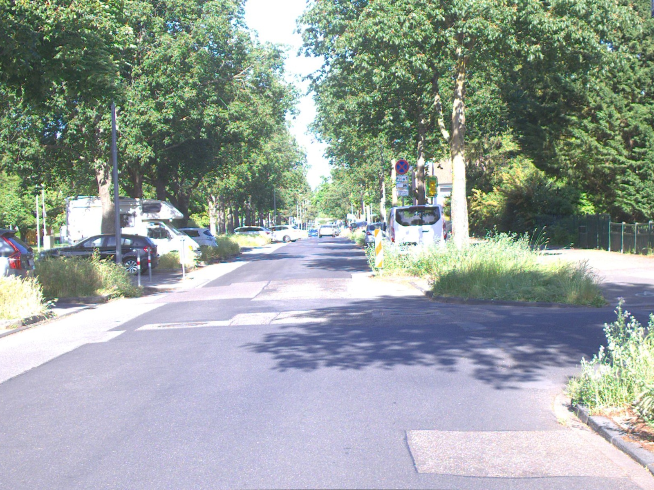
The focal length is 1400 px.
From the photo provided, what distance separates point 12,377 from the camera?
49.4 feet

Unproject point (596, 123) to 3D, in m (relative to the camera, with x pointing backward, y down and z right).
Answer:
(-42.41, -3.67, 8.18)

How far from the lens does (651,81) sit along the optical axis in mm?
41889

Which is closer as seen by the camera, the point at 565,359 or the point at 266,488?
the point at 266,488

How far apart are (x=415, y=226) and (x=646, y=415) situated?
1374 inches

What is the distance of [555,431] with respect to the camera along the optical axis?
34.0 feet

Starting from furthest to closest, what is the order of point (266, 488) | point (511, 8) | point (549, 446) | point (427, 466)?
point (511, 8) > point (549, 446) > point (427, 466) > point (266, 488)

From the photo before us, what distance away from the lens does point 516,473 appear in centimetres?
851

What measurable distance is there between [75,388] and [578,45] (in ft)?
82.6

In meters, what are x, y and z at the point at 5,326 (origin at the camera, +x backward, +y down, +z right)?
(-23.22, 1.33, -5.32)

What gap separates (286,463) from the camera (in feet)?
29.4

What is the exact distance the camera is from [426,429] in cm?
1042

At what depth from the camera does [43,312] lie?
24688mm

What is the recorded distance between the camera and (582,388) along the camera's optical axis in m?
12.2

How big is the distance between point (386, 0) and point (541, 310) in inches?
513

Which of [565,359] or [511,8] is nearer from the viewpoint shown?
[565,359]

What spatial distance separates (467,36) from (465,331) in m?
17.3

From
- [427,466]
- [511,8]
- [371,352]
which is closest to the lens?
[427,466]

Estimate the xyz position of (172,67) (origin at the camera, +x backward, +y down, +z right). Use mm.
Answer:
(-48125, -6073, -5312)

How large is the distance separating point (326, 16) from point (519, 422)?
27596 millimetres

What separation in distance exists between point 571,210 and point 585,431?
53330 millimetres

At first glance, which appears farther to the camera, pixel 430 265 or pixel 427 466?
pixel 430 265

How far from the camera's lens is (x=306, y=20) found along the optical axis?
124 ft
